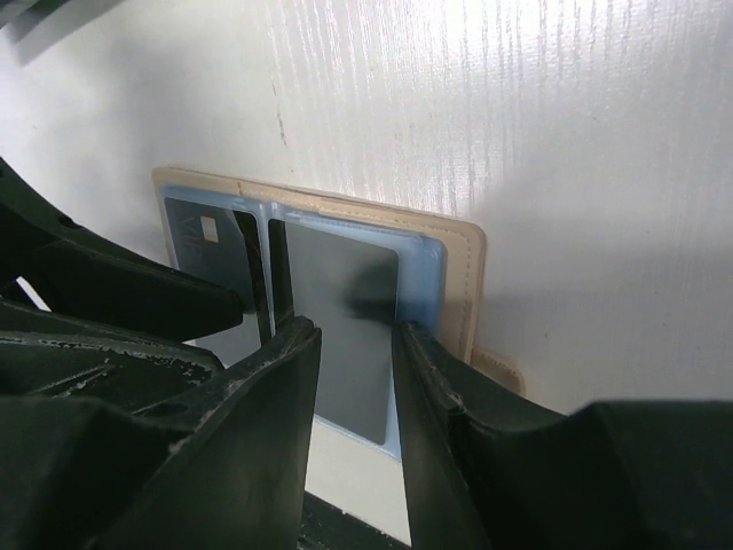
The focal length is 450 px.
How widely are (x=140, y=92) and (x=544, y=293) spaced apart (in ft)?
0.623

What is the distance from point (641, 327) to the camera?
11.4 centimetres

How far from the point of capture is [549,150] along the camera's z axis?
11.1 centimetres

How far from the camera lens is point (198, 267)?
0.212 m

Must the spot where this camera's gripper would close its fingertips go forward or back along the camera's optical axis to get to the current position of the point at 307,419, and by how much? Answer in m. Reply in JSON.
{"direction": "back", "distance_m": 0.027}

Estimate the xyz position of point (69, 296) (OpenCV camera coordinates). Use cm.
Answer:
(-12.3, 1.0, 18.6)

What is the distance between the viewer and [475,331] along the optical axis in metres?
0.144

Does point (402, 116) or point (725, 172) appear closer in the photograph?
point (725, 172)

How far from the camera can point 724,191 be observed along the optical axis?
0.095 meters

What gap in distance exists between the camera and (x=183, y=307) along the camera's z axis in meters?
0.194

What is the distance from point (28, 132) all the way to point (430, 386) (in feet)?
1.057

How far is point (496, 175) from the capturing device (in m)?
0.122

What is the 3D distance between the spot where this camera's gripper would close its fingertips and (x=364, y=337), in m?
0.020

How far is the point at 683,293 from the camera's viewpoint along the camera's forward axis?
0.106 meters

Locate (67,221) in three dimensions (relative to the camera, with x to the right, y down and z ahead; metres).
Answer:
(-0.126, -0.021, 0.188)

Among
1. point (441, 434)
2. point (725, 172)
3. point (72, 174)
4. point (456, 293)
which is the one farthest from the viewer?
point (72, 174)

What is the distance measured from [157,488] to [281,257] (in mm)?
138

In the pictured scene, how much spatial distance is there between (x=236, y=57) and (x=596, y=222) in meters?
0.131

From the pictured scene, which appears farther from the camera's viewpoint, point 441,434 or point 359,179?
point 359,179

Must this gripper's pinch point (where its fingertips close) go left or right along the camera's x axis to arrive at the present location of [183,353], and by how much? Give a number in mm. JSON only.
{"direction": "left", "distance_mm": 60}

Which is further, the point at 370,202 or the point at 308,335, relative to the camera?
the point at 370,202

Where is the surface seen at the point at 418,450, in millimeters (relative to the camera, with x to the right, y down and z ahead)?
(12, 38, 95)

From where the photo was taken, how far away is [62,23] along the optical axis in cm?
21.6

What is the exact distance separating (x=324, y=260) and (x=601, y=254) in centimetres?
9.1

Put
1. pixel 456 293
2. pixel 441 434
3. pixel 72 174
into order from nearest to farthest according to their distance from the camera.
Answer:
1. pixel 441 434
2. pixel 456 293
3. pixel 72 174

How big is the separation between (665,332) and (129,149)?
235mm

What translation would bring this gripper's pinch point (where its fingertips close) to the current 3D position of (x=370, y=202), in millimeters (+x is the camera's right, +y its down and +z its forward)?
(5, -42, 0)
